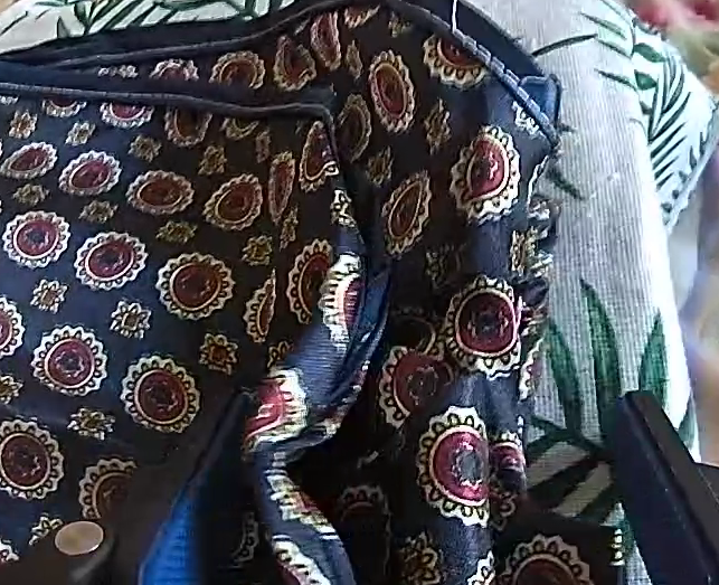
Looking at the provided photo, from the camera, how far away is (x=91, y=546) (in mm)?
81

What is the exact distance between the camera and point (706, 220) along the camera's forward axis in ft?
1.564

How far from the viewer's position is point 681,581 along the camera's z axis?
0.081 metres

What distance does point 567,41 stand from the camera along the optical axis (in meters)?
0.227

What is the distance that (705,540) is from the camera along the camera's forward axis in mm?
79

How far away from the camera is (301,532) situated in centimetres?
11.0
